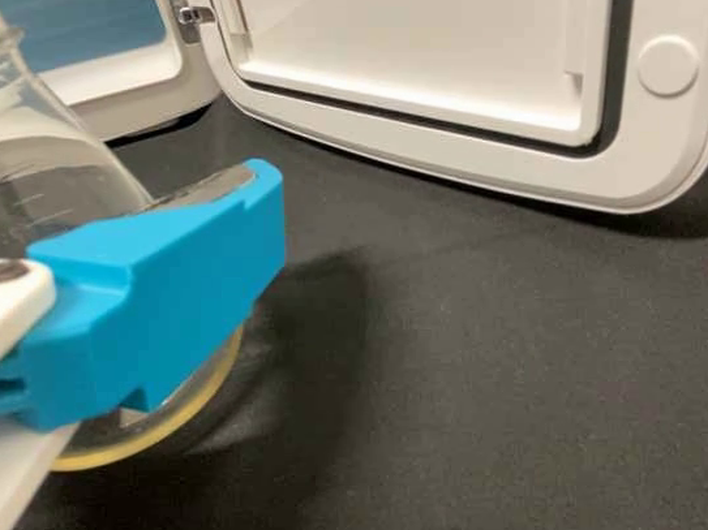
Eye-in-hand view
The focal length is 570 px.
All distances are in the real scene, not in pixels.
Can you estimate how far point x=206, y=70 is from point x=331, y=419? 256 mm
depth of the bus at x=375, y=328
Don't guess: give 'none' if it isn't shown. none
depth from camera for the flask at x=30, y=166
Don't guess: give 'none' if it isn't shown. 114 mm
